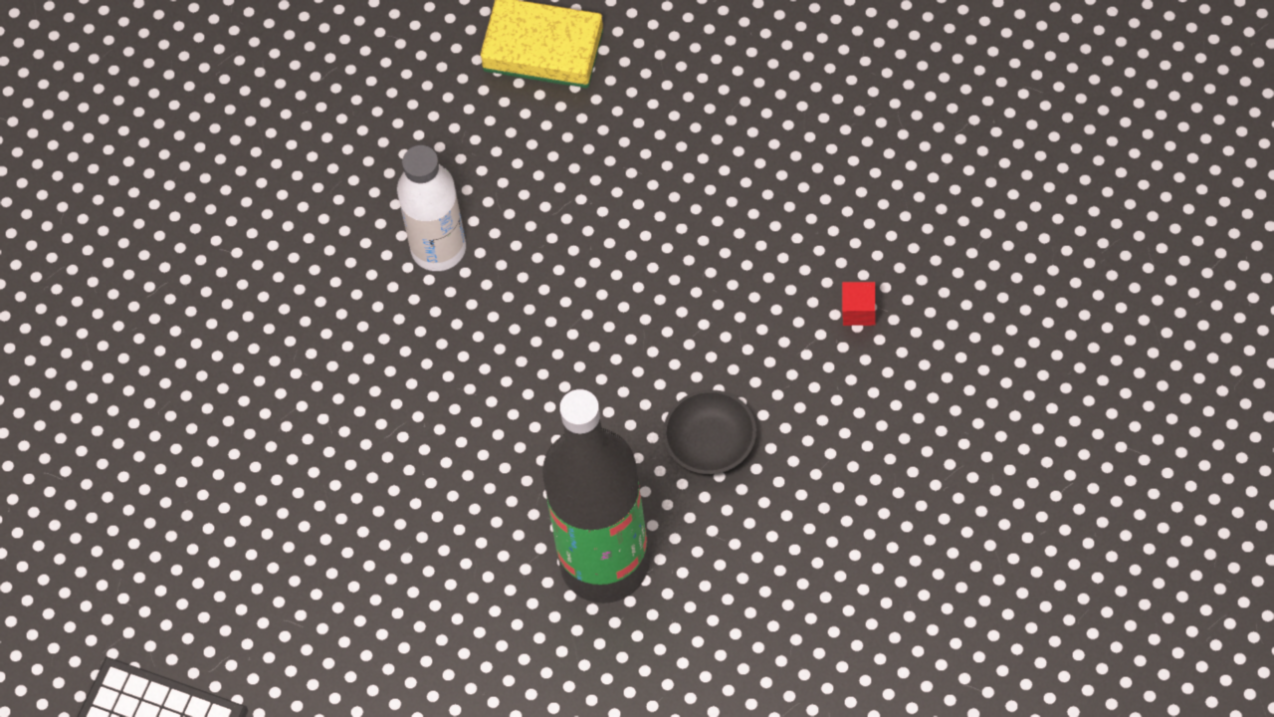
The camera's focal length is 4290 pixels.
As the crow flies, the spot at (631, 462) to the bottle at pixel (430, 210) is 1.1 ft.
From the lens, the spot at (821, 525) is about 11.9 ft away.
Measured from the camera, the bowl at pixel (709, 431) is 12.1 ft away.
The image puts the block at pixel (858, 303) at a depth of 12.1 ft.
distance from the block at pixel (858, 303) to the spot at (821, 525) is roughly 0.7 ft
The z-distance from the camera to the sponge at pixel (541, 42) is 12.6 ft.
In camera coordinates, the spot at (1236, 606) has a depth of 11.7 ft.
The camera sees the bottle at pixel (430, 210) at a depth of 12.0 ft.
